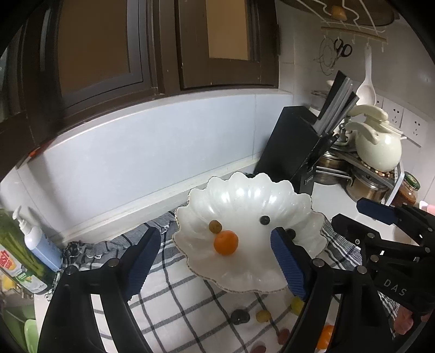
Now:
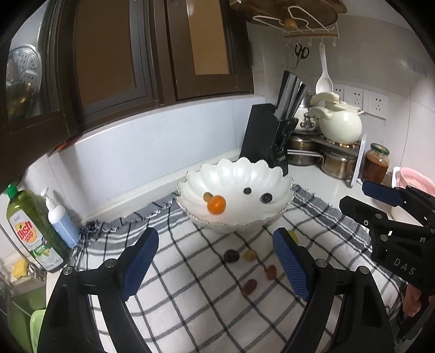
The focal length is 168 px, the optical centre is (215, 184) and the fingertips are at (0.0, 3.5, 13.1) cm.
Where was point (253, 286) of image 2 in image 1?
[261, 351]
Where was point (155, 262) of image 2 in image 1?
[148, 309]
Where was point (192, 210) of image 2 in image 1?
[192, 250]
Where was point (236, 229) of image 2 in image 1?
[249, 288]
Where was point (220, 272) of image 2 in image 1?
[225, 333]
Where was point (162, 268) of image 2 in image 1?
[156, 320]
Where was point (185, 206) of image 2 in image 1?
[182, 247]
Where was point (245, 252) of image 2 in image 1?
[257, 312]
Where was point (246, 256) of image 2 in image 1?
[259, 318]
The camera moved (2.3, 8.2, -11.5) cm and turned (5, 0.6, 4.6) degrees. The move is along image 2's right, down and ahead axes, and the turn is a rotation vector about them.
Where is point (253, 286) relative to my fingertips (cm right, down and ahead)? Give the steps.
In image 1: (261, 351)
Lens distortion: too large to triangulate
Estimated depth ~ 23.5 cm
Right of the camera ~ 6.2 cm
Down from the camera ~ 16.8 cm
Offset = (right, down, depth) - fingertips = (6.2, 16.8, 23.5) - (0.0, 3.5, 13.1) = (6.2, 13.3, 10.4) cm
Between the fingers? no
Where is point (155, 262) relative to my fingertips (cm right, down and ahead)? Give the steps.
In image 1: (148, 309)
Lens distortion: too large to triangulate
Estimated depth ~ 30.2 cm
Right of the camera ~ -12.2 cm
Down from the camera ~ 15.9 cm
Offset = (right, down, depth) - fingertips = (-12.2, 15.9, 30.2) - (0.0, 3.5, 13.1) = (-12.2, 12.4, 17.1) cm
Between the fingers? no
